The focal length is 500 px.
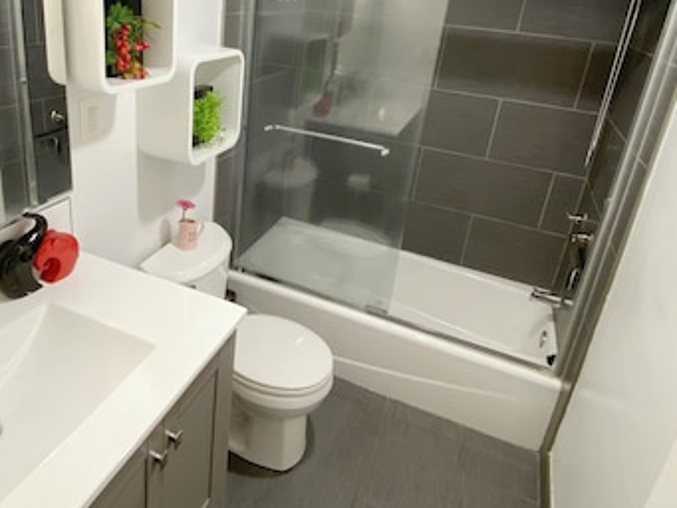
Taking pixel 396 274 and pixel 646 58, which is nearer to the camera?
pixel 646 58

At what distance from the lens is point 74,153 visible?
50.4 inches

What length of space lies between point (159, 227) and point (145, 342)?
0.74 metres

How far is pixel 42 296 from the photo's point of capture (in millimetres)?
1204

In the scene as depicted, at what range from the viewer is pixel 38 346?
46.0 inches

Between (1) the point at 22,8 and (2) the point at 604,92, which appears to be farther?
(2) the point at 604,92

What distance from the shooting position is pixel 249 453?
1914 mm

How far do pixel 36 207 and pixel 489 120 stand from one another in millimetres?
1962

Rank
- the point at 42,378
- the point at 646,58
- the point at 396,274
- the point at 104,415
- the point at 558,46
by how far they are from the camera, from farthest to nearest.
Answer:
1. the point at 396,274
2. the point at 558,46
3. the point at 646,58
4. the point at 42,378
5. the point at 104,415

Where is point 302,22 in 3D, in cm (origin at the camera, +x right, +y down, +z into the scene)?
(-16, -102, 206)

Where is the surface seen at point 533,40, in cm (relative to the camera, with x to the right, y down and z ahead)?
(84, -95, 219)

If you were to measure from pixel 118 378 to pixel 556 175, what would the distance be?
2.06 m

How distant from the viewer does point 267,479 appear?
190cm

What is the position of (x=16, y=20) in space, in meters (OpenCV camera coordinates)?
(-0.73, -0.52, 0.98)

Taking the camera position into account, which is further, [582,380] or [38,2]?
[582,380]

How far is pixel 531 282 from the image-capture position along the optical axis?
8.80ft

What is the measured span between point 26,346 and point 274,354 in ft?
2.74

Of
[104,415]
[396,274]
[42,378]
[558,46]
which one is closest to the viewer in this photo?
[104,415]

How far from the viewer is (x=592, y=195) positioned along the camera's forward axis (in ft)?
7.16

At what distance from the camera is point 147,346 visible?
112 cm

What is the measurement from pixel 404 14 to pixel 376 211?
2.94 ft

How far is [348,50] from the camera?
2.18 m

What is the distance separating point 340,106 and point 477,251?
1.03 m
